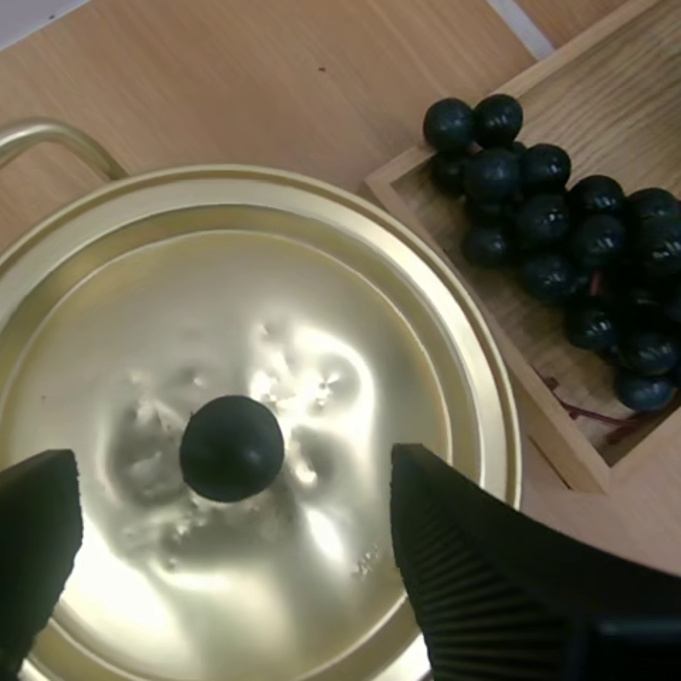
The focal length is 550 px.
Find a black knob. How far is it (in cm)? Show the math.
Pixel: (231, 447)
Opposite edges: (231, 396), (231, 501)
Apparent size = 501 - 396 = 105 px
True size ≈ 2.6 cm
Depth = focal length × true size / apparent size = 550 × 2.6 / 105 = 13.6 cm
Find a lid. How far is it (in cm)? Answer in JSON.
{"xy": [187, 287], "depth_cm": 16.6}
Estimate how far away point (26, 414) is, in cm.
15.6
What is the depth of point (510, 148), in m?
0.228
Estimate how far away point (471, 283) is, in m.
0.241
